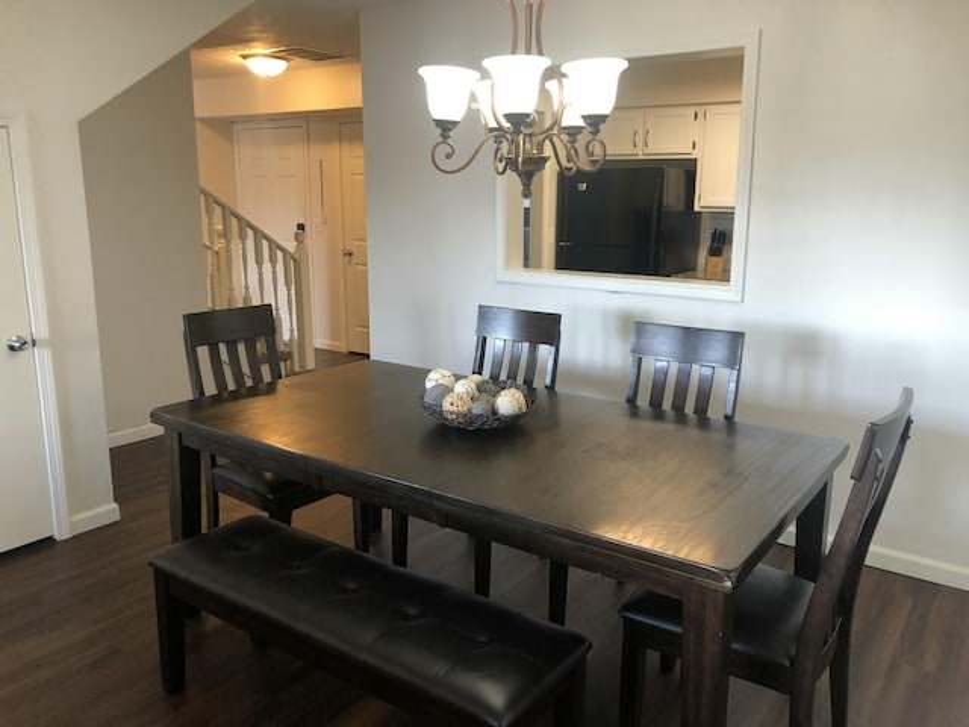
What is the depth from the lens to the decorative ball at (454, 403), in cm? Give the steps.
Opposite edges: (441, 403), (472, 403)
Actual size across the view ≈ 9.0 cm
Apparent size = 472 - 441 = 31 px
Focal length ≈ 770 px
Depth = focal length · actual size / apparent size = 770 · 9.0 / 31 = 223.5 cm
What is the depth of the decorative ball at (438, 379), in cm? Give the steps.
Opposite edges: (424, 381), (455, 379)
Actual size across the view ≈ 9.8 cm
Apparent size = √((455 - 424)² + (381 - 379)²) = 31 px
Depth = focal length · actual size / apparent size = 770 · 9.8 / 31 = 243.4 cm
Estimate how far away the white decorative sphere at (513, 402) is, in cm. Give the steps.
Opposite edges: (494, 402), (527, 402)
Actual size across the view ≈ 9.9 cm
Apparent size = 527 - 494 = 33 px
Depth = focal length · actual size / apparent size = 770 · 9.9 / 33 = 231.0 cm
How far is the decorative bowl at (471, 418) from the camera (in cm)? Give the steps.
Opposite edges: (427, 414), (535, 392)
Actual size across the view ≈ 32.4 cm
Apparent size = √((535 - 427)² + (414 - 392)²) = 110 px
Depth = focal length · actual size / apparent size = 770 · 32.4 / 110 = 226.8 cm
